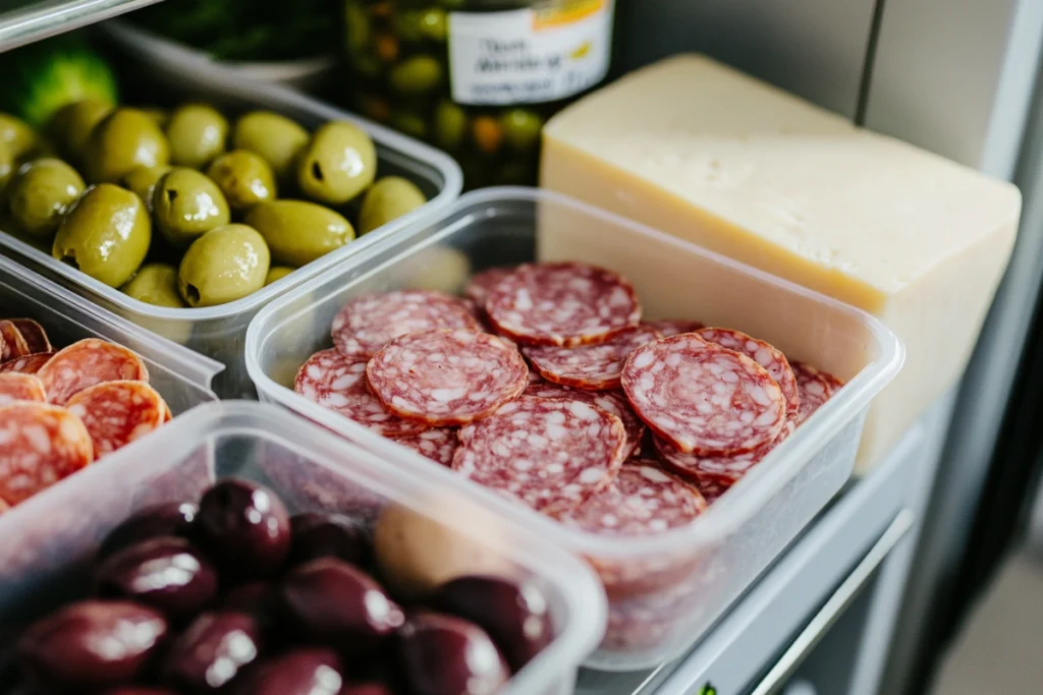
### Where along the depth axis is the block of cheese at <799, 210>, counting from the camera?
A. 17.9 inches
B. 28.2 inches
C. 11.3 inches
A

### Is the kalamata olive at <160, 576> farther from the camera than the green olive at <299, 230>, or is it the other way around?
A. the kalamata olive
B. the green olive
B

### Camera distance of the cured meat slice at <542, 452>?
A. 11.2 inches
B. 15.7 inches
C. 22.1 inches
B

